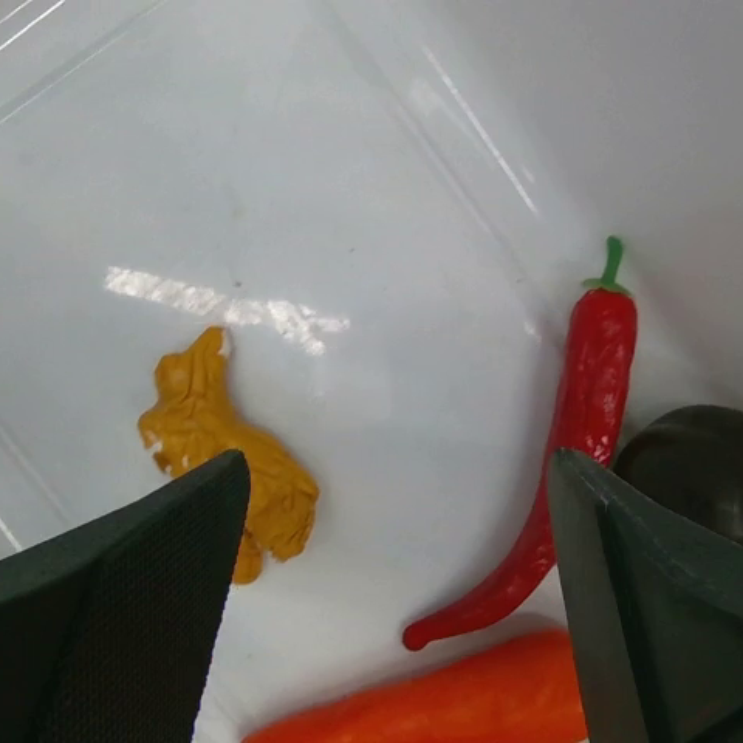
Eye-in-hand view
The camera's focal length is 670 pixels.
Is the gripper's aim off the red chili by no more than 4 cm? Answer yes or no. no
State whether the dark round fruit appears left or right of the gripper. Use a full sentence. Relative to the gripper, the dark round fruit is on the right.
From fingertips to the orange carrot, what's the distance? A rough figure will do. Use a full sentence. The gap from the gripper tips to the orange carrot is around 14 cm.
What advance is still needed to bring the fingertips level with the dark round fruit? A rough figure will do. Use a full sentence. The forward distance from the fingertips along the gripper's axis to the dark round fruit is 4 cm.
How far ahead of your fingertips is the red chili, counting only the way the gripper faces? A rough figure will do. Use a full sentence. In the gripper's forward direction, the gap from the tips to the red chili measures 9 cm.
